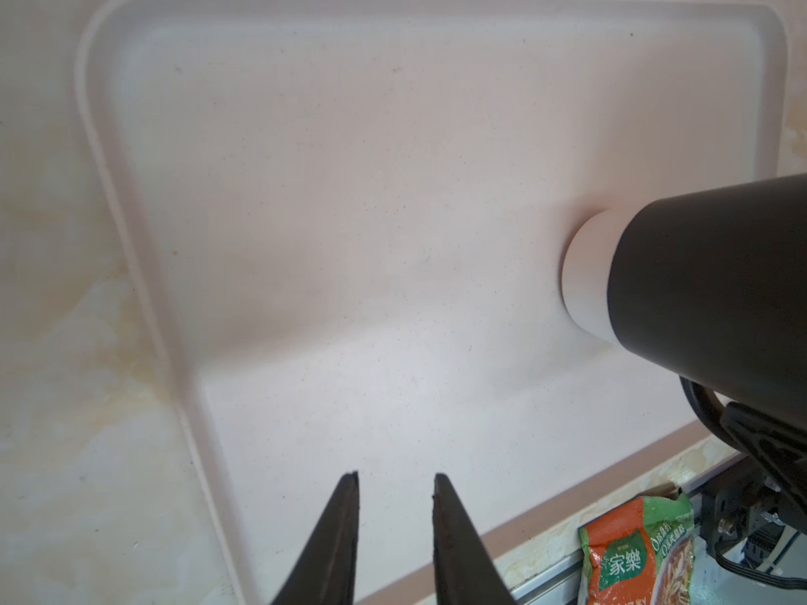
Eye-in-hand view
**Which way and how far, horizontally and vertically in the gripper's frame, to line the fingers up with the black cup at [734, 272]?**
11.2 centimeters right, 4.4 centimeters up

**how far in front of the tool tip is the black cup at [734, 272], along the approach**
4.0 centimeters

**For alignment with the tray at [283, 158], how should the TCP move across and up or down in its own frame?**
4.4 centimeters left, 7.3 centimeters up

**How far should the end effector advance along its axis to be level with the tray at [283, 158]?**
8.1 centimeters

